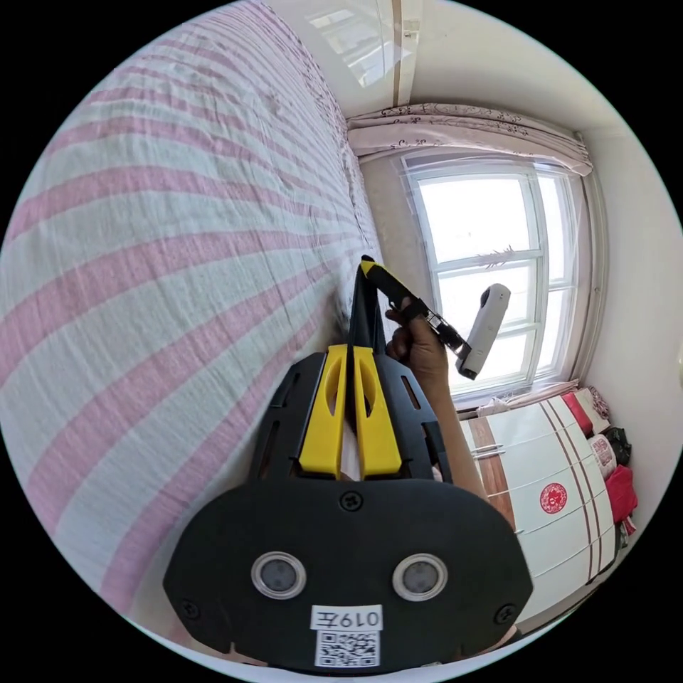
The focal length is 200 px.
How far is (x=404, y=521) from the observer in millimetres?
40

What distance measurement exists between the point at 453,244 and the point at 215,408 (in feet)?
7.043

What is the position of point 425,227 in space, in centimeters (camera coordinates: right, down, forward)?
(71.1, -106.5, 153.2)

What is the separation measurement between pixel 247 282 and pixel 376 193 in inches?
69.73

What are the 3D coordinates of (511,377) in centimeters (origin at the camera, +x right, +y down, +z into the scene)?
(233.3, 43.9, 223.5)

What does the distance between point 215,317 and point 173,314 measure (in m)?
0.022

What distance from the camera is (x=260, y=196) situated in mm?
121

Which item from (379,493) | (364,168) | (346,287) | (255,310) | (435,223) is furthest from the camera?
(435,223)

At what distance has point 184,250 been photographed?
2.58 inches

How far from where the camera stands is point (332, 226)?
0.998 feet

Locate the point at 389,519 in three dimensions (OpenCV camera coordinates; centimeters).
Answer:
(1.2, 4.6, 4.1)

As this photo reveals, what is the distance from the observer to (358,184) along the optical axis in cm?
90.3

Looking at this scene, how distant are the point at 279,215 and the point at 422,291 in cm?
182.4

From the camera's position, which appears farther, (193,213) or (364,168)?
(364,168)

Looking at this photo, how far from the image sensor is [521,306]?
1.807 meters

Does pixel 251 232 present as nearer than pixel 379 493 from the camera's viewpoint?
No

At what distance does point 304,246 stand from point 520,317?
2748 mm

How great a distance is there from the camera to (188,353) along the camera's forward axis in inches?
2.60

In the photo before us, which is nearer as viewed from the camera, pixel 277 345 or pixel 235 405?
pixel 235 405

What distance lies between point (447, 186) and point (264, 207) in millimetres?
2066

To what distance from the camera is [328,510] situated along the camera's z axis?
0.143 ft

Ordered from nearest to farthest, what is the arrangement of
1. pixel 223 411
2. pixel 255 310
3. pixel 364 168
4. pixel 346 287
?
1. pixel 223 411
2. pixel 255 310
3. pixel 346 287
4. pixel 364 168

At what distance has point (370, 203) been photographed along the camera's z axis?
4.582 feet
